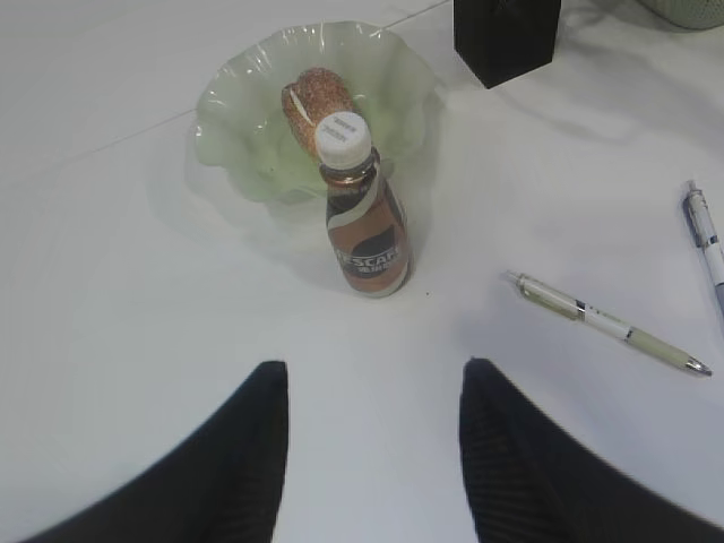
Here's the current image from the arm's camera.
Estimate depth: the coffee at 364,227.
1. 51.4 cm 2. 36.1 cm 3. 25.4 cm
2
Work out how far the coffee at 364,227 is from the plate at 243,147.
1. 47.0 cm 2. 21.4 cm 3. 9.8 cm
2
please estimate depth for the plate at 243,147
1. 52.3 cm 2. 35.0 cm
1
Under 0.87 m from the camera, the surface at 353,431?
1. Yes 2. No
1
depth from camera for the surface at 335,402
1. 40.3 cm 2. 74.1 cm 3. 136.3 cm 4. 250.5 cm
1
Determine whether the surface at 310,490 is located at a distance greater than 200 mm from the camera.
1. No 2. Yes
2
